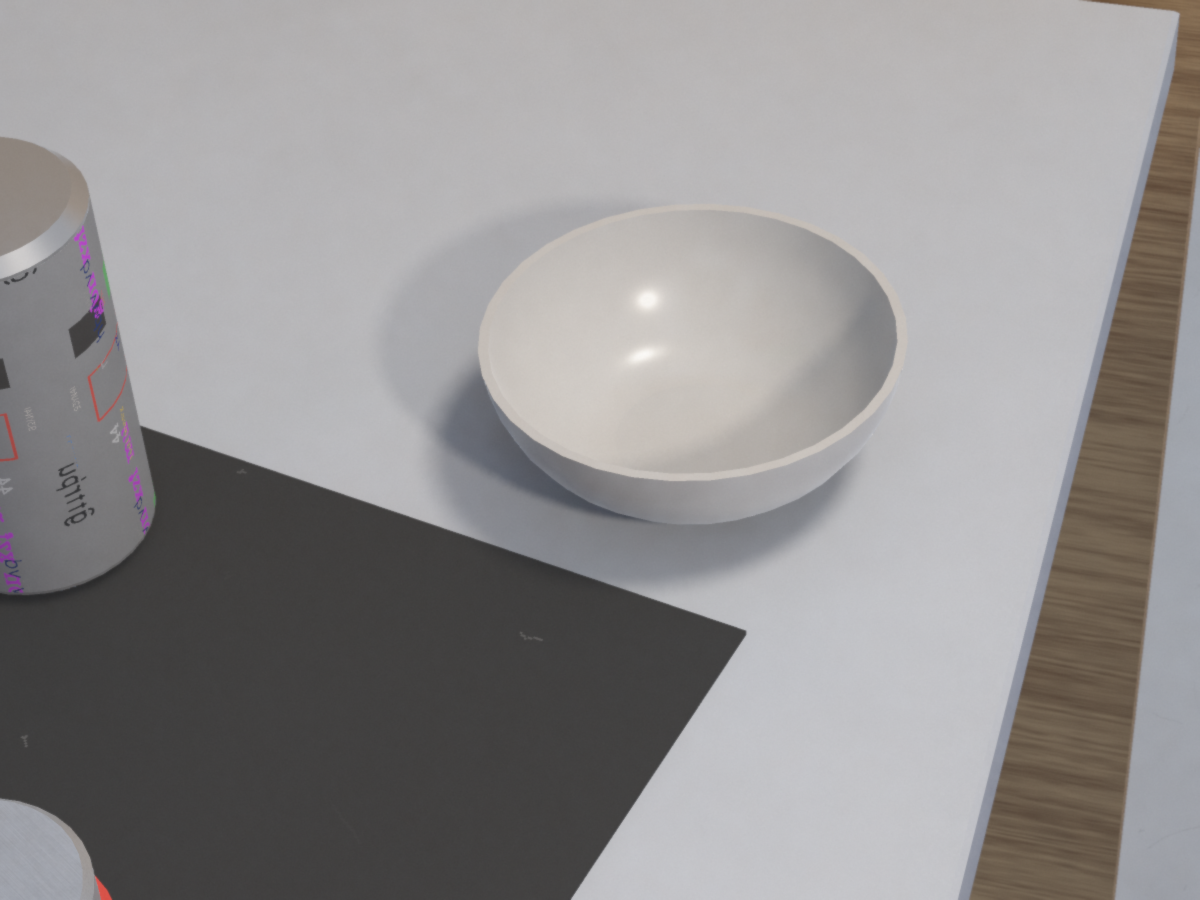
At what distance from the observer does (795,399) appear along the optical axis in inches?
33.81

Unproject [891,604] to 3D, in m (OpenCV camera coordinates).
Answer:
(0.083, 0.044, 0.799)

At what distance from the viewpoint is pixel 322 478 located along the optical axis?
85.1 centimetres

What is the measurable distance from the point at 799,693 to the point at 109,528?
0.670ft

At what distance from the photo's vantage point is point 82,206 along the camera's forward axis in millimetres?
757

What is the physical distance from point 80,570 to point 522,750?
14.5cm

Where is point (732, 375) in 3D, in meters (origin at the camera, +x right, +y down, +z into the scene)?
(0.041, -0.023, 0.869)

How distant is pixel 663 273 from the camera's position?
875 millimetres

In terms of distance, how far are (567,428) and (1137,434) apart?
0.400 meters

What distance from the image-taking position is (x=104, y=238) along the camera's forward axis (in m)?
0.945

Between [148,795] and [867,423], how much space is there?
225mm

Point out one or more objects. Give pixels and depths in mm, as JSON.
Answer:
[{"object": "bowl", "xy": [693, 360], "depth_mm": 874}]

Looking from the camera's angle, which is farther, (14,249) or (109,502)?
(109,502)

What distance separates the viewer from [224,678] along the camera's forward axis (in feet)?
2.590

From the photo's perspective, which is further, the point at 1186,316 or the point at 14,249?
the point at 1186,316

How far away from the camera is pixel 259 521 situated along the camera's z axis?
0.836 metres

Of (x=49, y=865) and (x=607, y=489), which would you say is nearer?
(x=49, y=865)

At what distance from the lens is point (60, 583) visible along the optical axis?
81.1 cm
